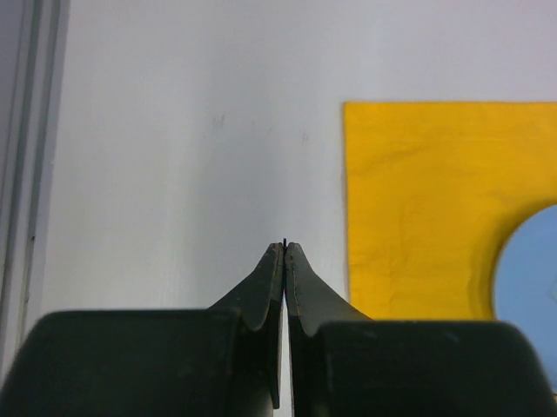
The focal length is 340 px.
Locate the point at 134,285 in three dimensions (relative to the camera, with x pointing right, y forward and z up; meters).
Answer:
(-0.147, 0.334, -0.076)

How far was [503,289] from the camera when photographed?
34.8 cm

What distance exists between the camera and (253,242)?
13.66 inches

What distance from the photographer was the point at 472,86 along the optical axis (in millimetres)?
380

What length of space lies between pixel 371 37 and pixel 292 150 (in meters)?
0.158

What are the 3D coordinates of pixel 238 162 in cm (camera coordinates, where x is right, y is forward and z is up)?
(-4.7, 35.4, 4.8)

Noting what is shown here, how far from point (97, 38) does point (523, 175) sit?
1.589 ft

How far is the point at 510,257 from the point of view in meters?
0.351

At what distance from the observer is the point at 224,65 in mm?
362

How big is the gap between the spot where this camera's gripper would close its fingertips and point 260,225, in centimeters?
20.1

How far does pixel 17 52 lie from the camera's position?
0.357 meters

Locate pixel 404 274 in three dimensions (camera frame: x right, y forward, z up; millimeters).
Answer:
(126, 353, -69)

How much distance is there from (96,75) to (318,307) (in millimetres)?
377

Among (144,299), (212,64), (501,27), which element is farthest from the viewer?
(501,27)

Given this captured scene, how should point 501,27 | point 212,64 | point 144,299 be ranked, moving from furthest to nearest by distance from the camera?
point 501,27, point 212,64, point 144,299

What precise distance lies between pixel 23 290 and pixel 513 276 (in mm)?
497

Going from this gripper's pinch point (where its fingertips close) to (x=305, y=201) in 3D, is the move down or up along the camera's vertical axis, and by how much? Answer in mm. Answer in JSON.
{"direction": "up", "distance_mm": 27}

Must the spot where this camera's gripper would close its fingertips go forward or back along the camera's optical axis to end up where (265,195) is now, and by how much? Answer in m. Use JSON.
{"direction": "forward", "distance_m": 0.203}

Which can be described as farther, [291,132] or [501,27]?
[501,27]

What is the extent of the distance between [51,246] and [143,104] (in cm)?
16.9

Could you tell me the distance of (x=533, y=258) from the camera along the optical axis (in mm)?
361

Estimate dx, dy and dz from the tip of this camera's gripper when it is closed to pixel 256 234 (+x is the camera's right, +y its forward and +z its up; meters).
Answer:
(-0.028, 0.199, -0.007)

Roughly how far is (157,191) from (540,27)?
47.4cm

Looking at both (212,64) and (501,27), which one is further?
(501,27)

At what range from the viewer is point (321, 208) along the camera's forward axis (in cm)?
35.5

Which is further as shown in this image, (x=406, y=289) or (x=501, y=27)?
(x=501, y=27)

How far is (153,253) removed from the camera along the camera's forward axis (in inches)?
13.33
